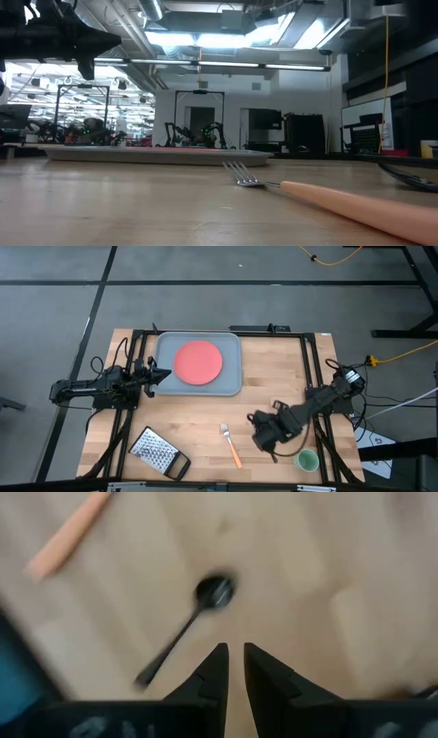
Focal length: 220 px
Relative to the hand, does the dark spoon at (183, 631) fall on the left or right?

left

